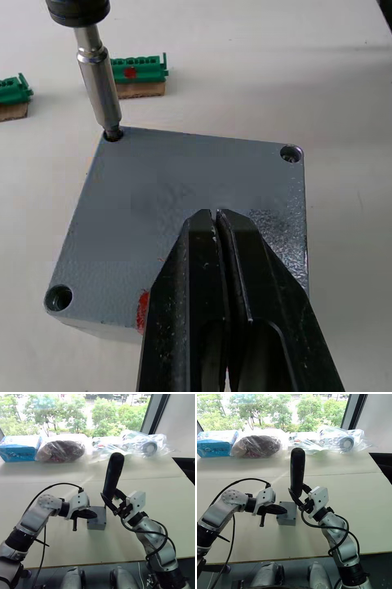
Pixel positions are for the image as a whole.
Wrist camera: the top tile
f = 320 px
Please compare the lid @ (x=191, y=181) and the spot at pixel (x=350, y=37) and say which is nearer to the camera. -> The lid @ (x=191, y=181), it seems.
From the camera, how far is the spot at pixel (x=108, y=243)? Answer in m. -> The spot at pixel (x=108, y=243) sits about 0.099 meters away.
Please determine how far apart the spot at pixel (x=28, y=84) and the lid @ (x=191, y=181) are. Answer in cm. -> approx 17.2 centimeters
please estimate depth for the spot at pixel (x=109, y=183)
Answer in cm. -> I'd estimate 11.0 centimeters.
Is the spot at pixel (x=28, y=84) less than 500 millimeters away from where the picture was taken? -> Yep
